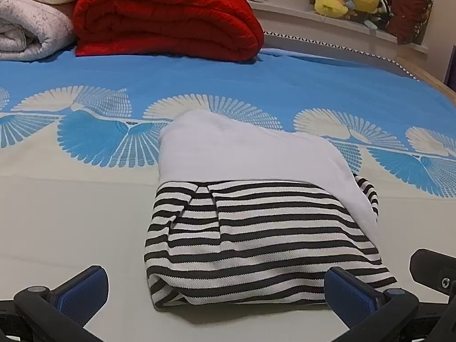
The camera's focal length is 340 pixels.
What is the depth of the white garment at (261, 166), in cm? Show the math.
Actual size ≈ 27.3 cm
Edges: (160, 138), (366, 196)
Size in the image = sqrt((366 - 160)^2 + (196 - 138)^2) = 214 px
Depth = focal length * actual size / size in the image = 340 * 27.3 / 214 = 43.4 cm
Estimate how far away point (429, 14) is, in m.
1.260
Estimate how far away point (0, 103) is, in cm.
61.5
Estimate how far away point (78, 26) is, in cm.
84.1
